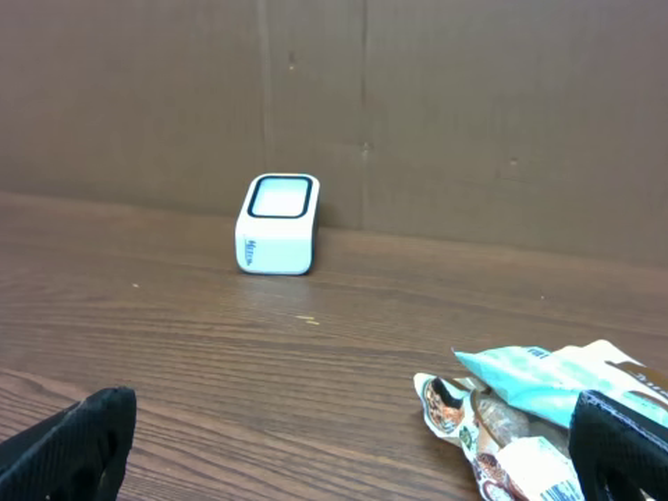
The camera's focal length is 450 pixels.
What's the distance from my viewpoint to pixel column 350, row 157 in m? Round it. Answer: That's 0.62 meters.
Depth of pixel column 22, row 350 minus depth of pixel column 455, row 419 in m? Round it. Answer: Pixel column 22, row 350 sits 0.11 meters further back.
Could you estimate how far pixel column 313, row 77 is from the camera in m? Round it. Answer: Estimated at 0.59 meters.
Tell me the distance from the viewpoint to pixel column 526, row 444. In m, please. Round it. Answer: I'd say 0.27 meters.
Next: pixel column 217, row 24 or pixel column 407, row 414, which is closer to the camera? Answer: Pretty sure it's pixel column 407, row 414.
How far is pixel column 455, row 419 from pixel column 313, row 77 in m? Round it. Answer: Somewhere around 0.46 meters.
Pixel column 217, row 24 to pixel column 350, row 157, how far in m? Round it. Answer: It comes to 0.25 meters.
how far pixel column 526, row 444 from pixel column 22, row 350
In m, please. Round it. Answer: 0.42 meters
